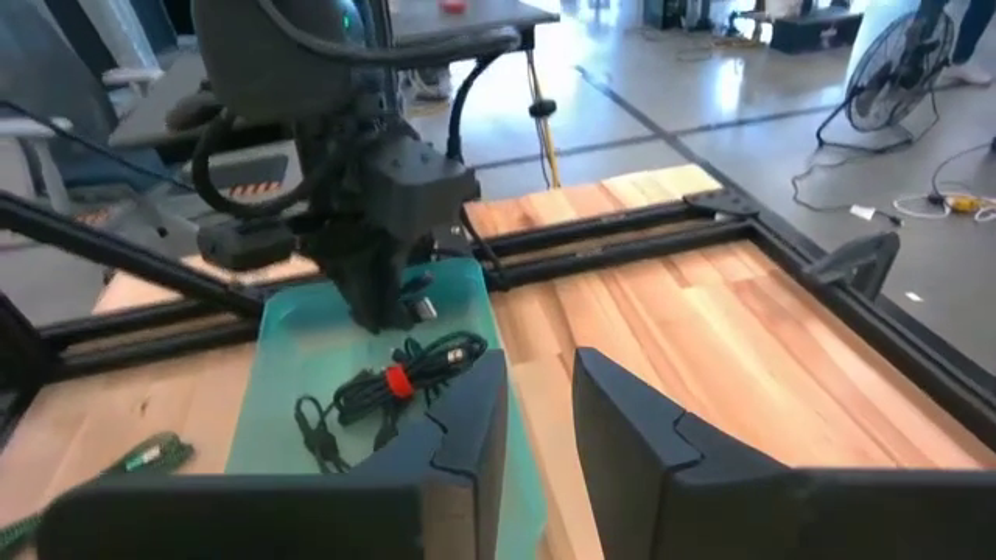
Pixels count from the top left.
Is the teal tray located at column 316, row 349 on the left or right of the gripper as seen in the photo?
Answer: left
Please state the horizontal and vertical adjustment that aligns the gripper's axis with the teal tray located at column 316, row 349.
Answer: Left by 17.4 cm, down by 16.4 cm.
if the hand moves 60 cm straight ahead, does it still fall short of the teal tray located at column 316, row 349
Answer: No.
